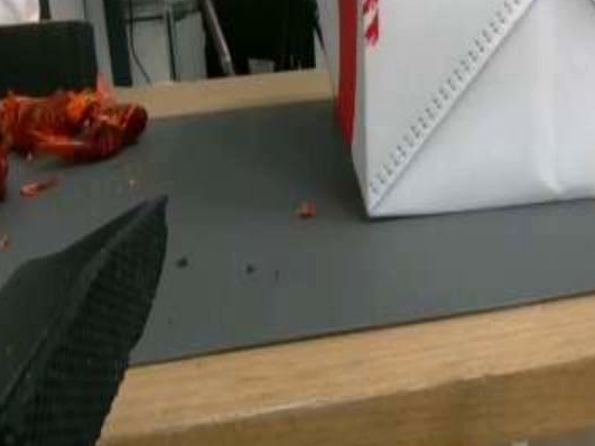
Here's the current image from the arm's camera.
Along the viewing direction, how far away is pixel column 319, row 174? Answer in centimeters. 35.8 centimeters.
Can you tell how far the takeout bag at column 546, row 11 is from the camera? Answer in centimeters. 25.2 centimeters.
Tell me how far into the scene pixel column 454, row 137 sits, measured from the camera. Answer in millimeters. 267 millimeters.
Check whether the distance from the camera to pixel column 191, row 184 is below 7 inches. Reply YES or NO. NO.
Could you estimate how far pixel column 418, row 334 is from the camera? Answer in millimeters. 194 millimeters.
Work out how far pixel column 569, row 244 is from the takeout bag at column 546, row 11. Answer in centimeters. 8.7 centimeters.
